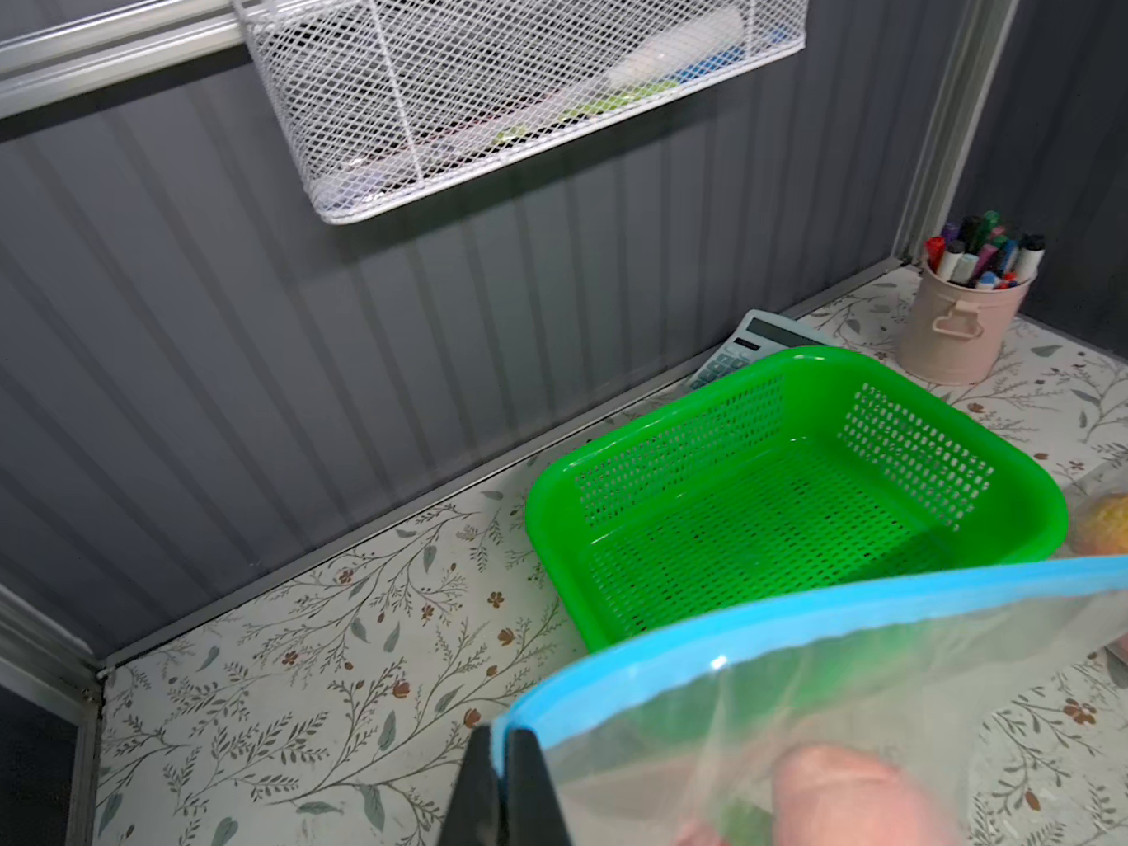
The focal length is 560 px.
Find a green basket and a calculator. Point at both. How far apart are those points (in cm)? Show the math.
Green basket: at (810, 475), depth ≈ 57.3 cm
Calculator: at (766, 334), depth ≈ 68.9 cm
Offset in the image plane ≈ 15.7 cm
Depth offset = 68.9 − 57.3 = 11.6 cm
Total distance = √(offset in the image plane² + depth offset²) = √(15.7² + 11.6²) = 19.5 cm
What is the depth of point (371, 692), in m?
0.51
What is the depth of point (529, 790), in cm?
7.7
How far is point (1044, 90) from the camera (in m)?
0.62
